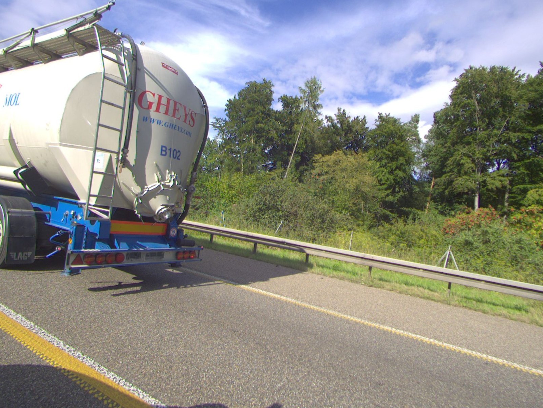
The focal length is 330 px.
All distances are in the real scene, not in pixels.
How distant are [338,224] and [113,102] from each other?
1638 cm

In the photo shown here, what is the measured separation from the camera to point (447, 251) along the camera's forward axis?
12.8 meters

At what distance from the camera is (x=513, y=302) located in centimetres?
896

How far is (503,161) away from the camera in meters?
55.5

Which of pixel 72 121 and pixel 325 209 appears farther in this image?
pixel 325 209

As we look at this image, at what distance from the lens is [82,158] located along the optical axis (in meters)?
4.74

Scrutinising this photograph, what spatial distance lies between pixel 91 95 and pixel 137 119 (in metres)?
0.63

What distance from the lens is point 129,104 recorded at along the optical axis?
4714mm

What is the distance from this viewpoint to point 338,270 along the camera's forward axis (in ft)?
33.4

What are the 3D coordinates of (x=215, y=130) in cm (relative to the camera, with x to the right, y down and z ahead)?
(-99, -125, 600)

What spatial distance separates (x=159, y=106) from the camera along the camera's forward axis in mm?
4928

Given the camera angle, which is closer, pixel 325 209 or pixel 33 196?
pixel 33 196

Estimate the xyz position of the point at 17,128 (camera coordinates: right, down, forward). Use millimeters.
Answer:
(-3990, -1138, 5412)

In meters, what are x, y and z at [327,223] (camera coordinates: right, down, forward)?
(3.05, 1.05, 18.16)

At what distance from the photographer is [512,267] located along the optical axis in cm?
1305

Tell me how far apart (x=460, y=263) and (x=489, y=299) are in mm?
6071

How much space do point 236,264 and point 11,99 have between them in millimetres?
5759

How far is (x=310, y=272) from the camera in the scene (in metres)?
9.36

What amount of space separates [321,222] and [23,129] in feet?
48.9

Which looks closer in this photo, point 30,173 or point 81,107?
point 81,107

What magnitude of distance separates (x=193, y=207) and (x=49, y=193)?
223 centimetres

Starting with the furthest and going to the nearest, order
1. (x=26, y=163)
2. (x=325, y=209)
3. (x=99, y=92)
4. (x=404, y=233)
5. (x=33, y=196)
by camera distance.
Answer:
1. (x=325, y=209)
2. (x=404, y=233)
3. (x=33, y=196)
4. (x=26, y=163)
5. (x=99, y=92)

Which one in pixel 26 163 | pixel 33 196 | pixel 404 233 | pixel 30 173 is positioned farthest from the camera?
pixel 404 233
